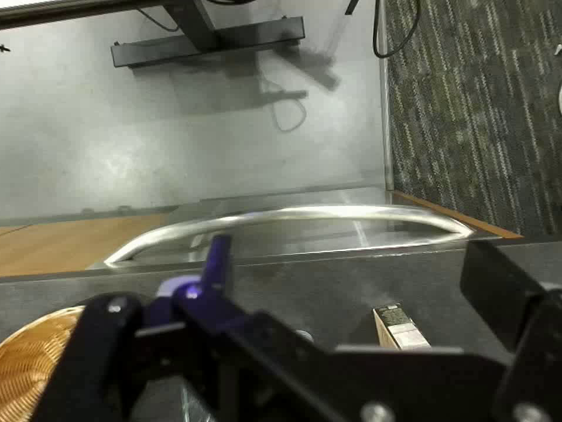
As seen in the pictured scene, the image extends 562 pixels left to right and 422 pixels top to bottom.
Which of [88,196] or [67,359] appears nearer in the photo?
[67,359]

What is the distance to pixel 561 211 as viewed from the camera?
149.3 cm

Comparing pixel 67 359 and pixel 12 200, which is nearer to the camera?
pixel 67 359

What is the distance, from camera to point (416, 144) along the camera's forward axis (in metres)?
1.443

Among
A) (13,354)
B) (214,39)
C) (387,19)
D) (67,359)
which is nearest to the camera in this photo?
(67,359)

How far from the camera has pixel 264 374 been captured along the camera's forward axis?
0.274 ft

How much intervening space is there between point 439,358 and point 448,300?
1.703 ft

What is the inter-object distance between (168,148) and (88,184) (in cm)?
29.9

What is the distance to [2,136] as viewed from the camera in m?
1.413

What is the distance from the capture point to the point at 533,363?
0.279 ft

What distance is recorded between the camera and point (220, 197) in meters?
1.463

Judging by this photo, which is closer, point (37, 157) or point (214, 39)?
point (214, 39)

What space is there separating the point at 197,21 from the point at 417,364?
112.1 cm

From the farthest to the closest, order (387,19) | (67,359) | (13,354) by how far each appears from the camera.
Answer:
1. (387,19)
2. (13,354)
3. (67,359)

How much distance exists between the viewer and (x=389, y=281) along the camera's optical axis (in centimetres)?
56.7

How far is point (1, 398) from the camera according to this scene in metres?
0.544

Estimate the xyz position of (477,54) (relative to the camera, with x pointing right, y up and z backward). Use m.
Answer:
(0.641, 0.511, -1.413)

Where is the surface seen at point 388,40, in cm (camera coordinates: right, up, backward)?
(34.8, 55.4, -140.1)

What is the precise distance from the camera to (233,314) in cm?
10.5

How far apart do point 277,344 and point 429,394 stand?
3.1cm

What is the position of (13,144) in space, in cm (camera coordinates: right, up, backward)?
(-89.0, 22.2, -141.7)

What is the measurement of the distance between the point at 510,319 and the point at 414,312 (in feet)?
1.525

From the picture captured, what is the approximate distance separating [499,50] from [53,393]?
5.345 feet
